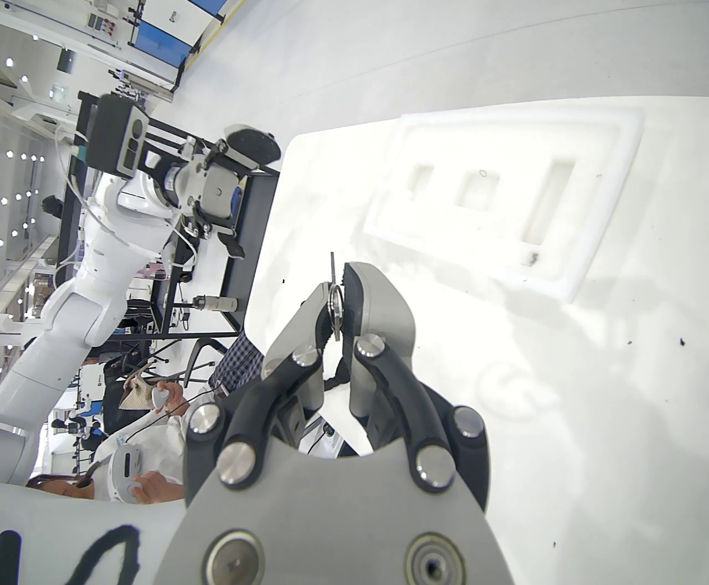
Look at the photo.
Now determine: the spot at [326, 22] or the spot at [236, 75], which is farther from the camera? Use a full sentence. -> Of the spot at [326, 22] and the spot at [236, 75], the more remote from the camera is the spot at [236, 75].
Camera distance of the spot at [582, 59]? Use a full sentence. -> The image puts the spot at [582, 59] at a depth of 74 centimeters.
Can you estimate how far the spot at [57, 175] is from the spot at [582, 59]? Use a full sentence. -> The actual distance between the spot at [582, 59] and the spot at [57, 175] is close to 652 centimeters.
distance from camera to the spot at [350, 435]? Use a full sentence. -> The estimated depth of the spot at [350, 435] from the camera is 49 centimeters.
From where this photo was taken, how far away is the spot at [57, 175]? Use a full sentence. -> From the lens, the spot at [57, 175] is about 404 centimeters away.
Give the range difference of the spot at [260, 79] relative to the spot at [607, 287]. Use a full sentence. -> Along the optical axis, the spot at [260, 79] is offset behind the spot at [607, 287] by 218 centimeters.
